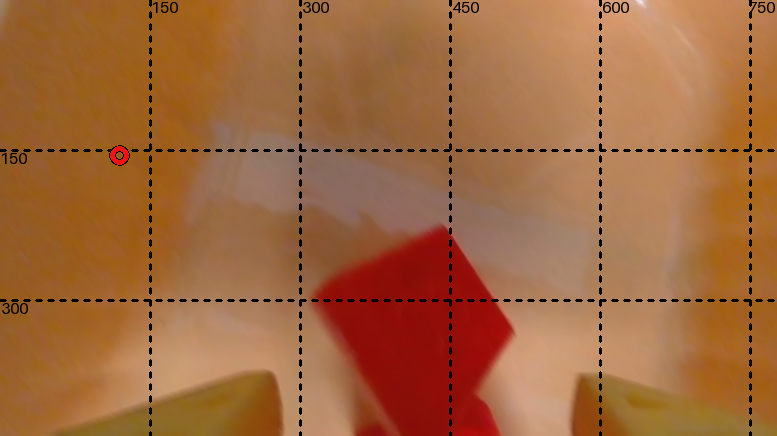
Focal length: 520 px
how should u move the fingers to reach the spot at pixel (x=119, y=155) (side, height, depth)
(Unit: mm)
The three-part move needed to put the fingertips on the spot at pixel (x=119, y=155) is 63 millimetres to the left, 35 millimetres up and 31 millimetres forward.
